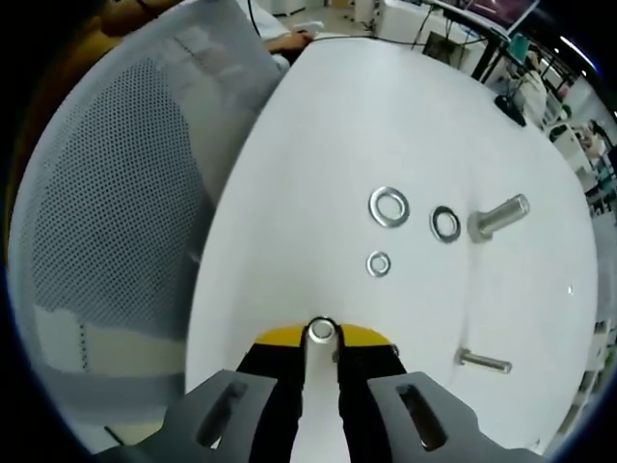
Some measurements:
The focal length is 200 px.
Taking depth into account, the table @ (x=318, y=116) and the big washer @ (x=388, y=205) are 121 millimeters apart.
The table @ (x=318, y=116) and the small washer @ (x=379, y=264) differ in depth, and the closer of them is the small washer.
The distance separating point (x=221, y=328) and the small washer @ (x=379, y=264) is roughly 131 millimeters.
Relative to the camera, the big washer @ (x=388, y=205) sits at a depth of 162 millimeters.
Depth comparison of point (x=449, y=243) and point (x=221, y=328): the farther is point (x=449, y=243).
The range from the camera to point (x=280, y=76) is 222 millimeters.
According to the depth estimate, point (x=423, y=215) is 161 millimeters from the camera.
